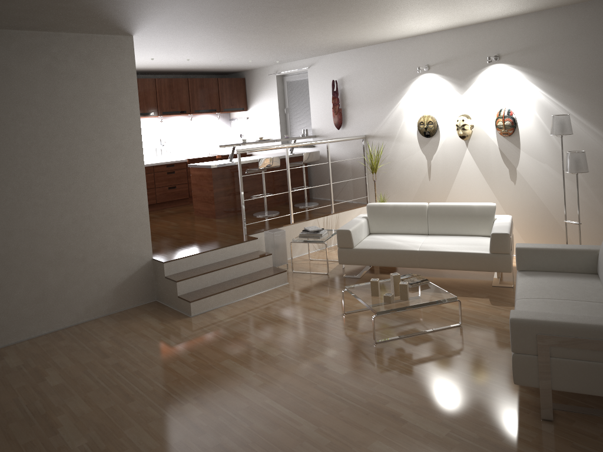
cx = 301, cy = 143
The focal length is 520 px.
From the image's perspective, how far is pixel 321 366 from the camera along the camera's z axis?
148 inches

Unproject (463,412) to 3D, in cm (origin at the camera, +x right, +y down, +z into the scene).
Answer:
(96, 160, 308)

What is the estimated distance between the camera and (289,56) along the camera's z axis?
8.13m

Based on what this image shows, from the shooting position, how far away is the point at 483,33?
6187 millimetres

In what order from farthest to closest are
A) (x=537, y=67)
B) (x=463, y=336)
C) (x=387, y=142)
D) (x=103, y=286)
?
(x=387, y=142) → (x=537, y=67) → (x=103, y=286) → (x=463, y=336)

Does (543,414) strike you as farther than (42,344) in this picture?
No

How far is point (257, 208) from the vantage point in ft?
26.2

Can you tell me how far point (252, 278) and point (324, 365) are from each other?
1.88m

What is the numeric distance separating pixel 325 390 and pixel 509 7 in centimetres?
411

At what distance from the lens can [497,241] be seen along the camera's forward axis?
16.3ft

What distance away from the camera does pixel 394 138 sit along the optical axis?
7.33 metres

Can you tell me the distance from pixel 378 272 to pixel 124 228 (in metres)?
2.82

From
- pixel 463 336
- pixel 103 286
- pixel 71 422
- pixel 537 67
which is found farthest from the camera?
pixel 537 67

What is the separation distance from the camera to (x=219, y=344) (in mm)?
4274

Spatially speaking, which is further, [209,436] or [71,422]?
[71,422]

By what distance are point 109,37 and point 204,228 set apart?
285 centimetres

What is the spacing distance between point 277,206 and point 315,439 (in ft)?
17.6

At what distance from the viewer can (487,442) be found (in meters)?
2.79

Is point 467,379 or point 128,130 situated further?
point 128,130

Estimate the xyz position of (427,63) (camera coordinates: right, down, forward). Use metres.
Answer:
(1.67, -1.05, 6.81)

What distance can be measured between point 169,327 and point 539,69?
4.70 metres

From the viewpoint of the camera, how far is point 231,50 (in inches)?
273

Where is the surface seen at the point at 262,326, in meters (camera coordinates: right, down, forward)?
(-0.34, 1.63, 4.59)
